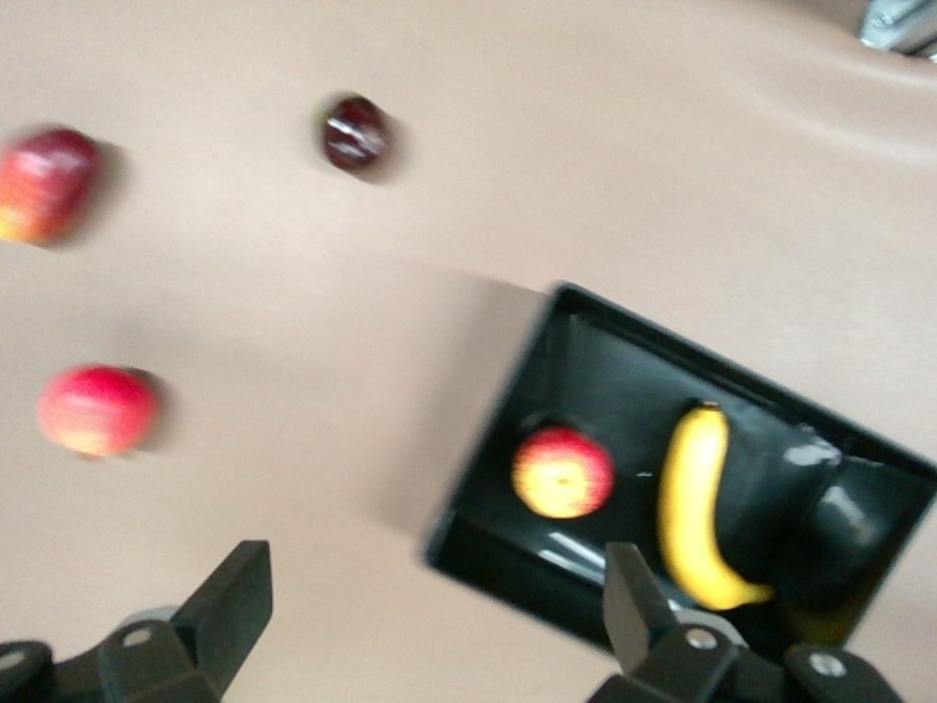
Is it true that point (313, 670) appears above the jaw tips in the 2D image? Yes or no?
No.
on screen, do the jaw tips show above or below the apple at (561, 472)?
The jaw tips appear below the apple at (561, 472) in the picture.
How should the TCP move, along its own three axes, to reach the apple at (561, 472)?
The TCP reaches the apple at (561, 472) after a tool-frame translation of 8.0 cm to the right, 5.5 cm down and 28.6 cm forward.
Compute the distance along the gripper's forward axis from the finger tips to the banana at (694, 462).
The along-axis distance from the fingertips to the banana works out to 31.1 cm.
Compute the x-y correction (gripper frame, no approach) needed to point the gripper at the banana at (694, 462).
The alignment correction needed for the banana at (694, 462) in the gripper's frame is 19.7 cm to the right and 5.3 cm down.
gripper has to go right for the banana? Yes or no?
yes
